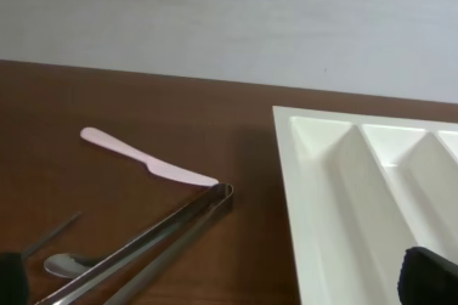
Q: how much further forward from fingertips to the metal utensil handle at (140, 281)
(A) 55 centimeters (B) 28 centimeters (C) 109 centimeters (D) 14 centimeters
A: (D)
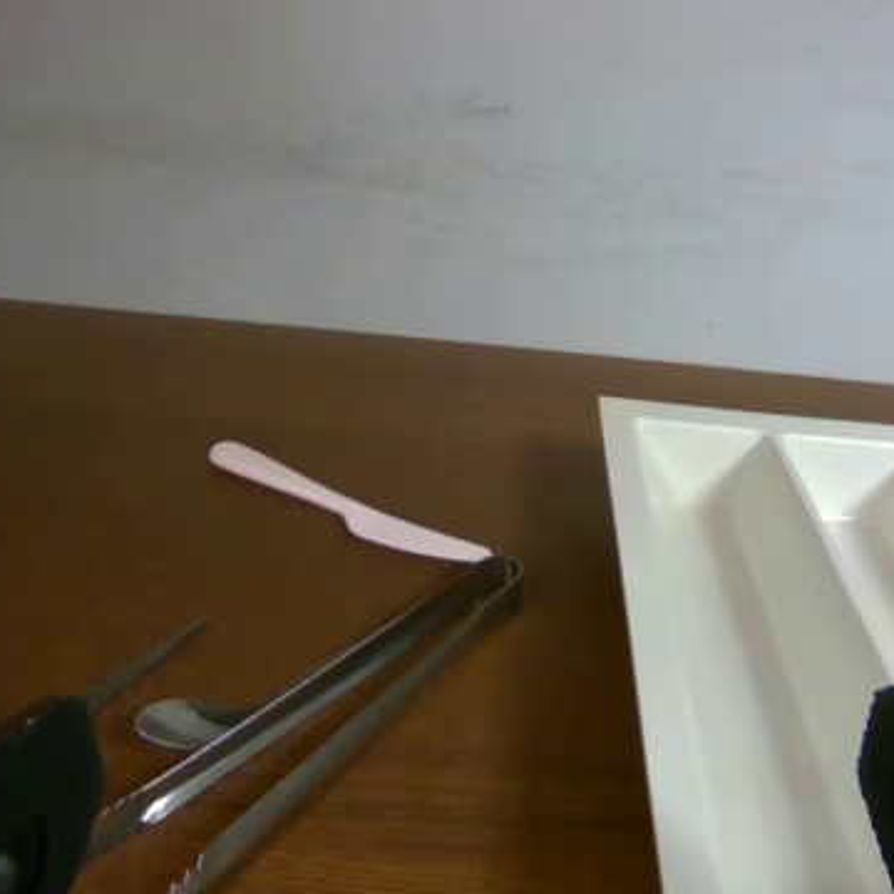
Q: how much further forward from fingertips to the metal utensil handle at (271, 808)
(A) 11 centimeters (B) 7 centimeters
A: (A)
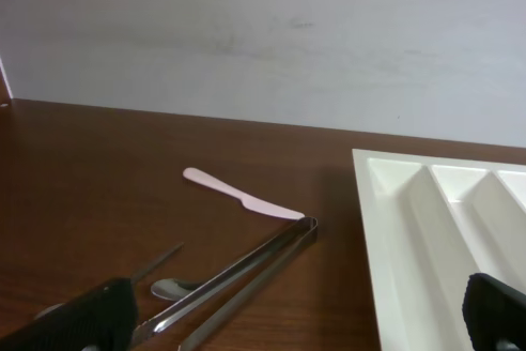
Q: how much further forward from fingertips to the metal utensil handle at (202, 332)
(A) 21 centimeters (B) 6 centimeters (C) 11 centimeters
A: (C)
